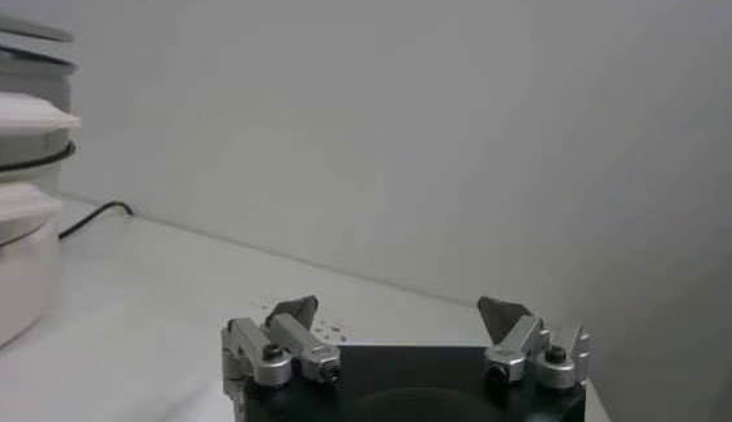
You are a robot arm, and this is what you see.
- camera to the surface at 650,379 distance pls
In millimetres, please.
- Around 575 mm
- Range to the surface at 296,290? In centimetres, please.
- Around 54.5 cm
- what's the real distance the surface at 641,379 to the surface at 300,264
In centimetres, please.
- Around 50.1 cm
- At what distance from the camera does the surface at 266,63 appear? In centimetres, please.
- Around 58.6 cm
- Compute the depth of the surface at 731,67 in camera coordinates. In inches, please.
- Around 18.6 in
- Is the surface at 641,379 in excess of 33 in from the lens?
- Nope
